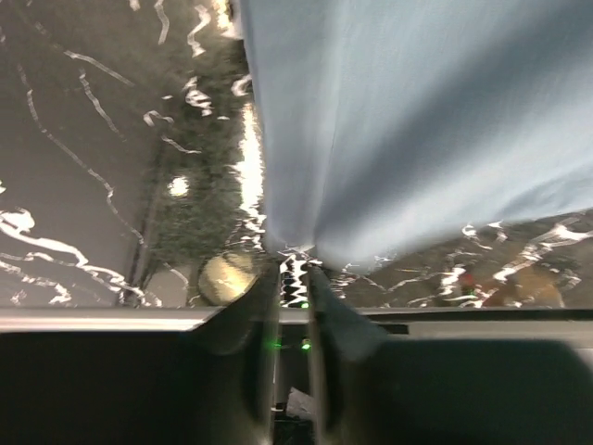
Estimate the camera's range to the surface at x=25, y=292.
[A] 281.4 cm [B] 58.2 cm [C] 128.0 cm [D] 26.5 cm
[D]
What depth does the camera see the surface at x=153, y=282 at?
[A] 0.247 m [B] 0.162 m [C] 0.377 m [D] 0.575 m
[A]
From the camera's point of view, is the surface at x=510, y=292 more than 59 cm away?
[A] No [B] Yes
[A]
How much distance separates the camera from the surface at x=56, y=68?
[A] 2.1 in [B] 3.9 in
[B]
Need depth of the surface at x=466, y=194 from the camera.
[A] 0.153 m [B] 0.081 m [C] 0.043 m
[A]
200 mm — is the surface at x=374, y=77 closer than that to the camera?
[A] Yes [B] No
[A]
